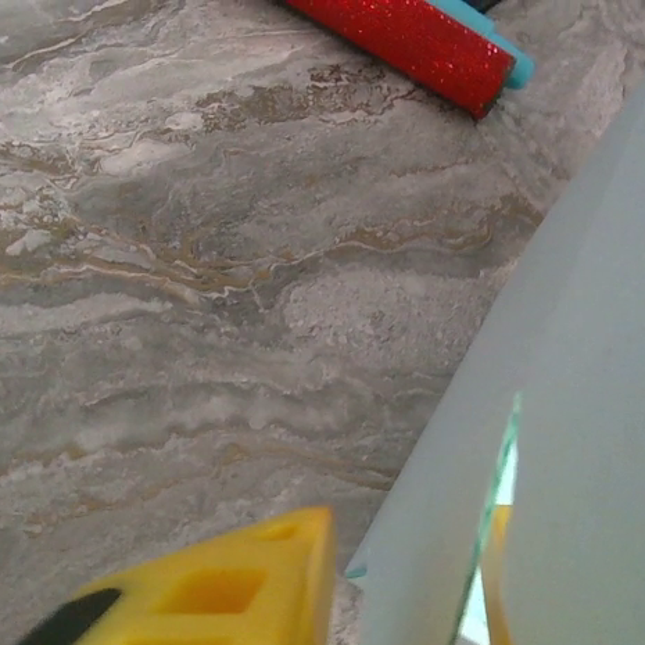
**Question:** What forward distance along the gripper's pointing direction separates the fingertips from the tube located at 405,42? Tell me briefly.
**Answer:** Roughly 28.0 centimetres ahead of the tips.

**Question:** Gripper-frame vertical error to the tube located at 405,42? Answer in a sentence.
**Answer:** Offset is 8.9 centimetres up.

